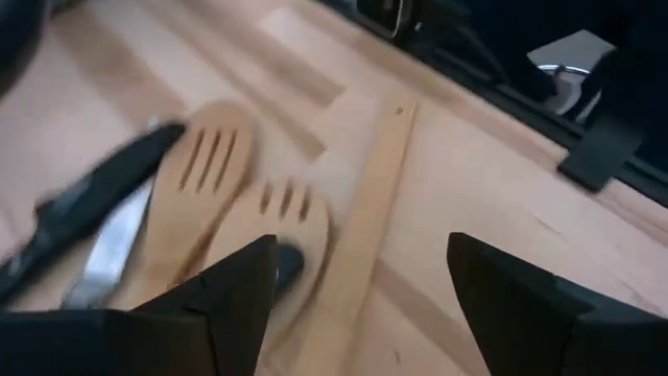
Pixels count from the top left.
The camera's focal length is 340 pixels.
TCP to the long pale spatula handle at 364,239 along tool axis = 7.5 cm
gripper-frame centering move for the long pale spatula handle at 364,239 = 0.6 cm to the right, then 3.6 cm down
